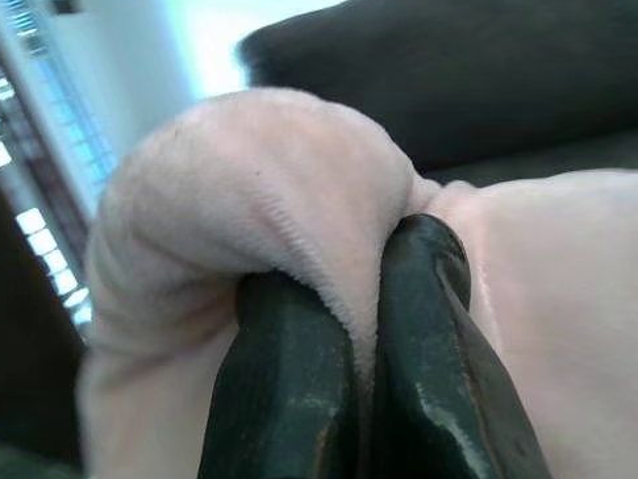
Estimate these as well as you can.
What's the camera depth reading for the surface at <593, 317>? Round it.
0.10 m.
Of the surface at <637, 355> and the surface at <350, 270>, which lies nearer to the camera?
The surface at <350, 270>.
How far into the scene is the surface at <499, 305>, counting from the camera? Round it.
0.10 m.
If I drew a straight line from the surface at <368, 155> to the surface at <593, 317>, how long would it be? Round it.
0.05 m.
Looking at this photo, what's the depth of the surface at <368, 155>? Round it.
0.08 m.
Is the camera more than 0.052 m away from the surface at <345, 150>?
Yes.
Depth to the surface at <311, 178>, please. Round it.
0.07 m.
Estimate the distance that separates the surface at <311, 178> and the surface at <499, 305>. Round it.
0.05 m.
